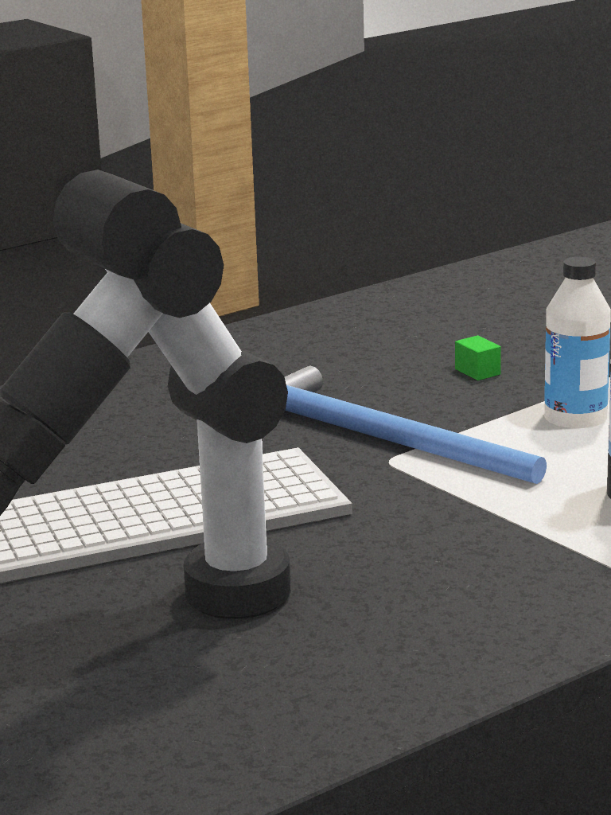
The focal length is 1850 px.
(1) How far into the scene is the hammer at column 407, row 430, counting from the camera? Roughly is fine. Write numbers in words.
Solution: one hundred seventy-two centimetres
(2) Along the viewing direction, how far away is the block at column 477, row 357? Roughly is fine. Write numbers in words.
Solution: one hundred eighty-eight centimetres
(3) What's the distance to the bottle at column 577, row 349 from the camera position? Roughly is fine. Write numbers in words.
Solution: one hundred seventy-four centimetres
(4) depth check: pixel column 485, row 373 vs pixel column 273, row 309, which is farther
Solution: pixel column 273, row 309
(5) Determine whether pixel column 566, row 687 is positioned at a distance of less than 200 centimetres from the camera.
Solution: yes
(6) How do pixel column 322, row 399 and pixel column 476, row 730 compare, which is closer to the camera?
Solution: pixel column 476, row 730
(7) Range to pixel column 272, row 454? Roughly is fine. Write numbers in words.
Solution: one hundred sixty-nine centimetres
